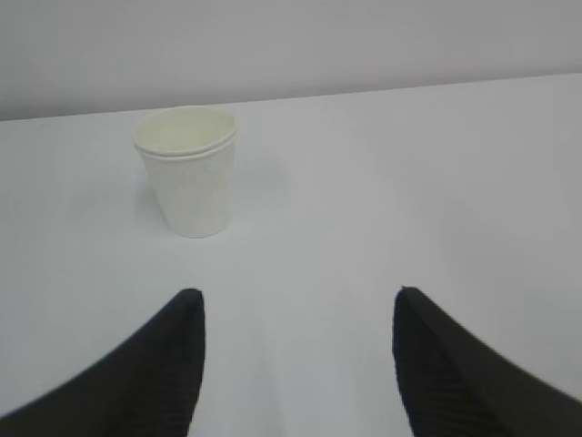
Along the approach direction, how far must the gripper still advance to reach the paper cup at (188, 174) (meters)? Digits only.
=> 0.197
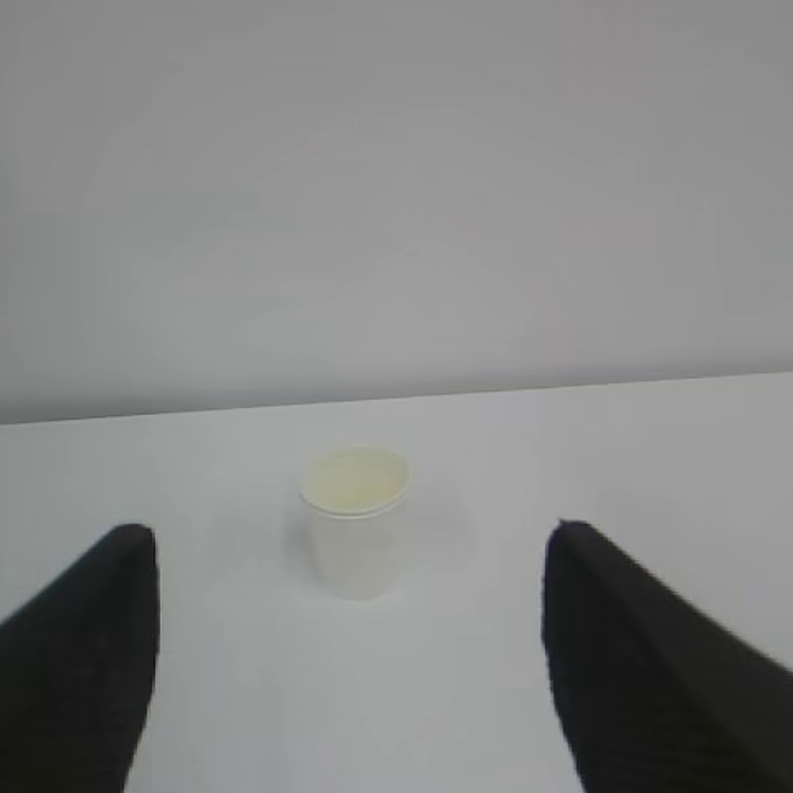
Along the approach direction, how far must the gripper still advance to reach the paper cup at (356, 519) (meters)? Digits only.
=> 0.331
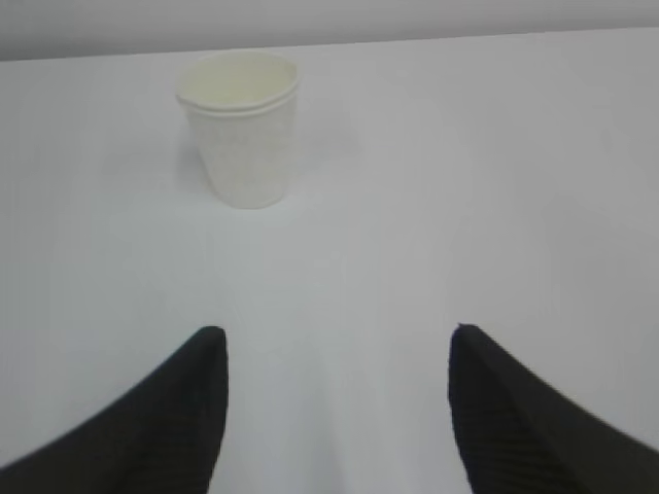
Along the approach direction, how far must the gripper still advance to reach the paper cup at (239, 128) (meters)? Digits only.
=> 0.192
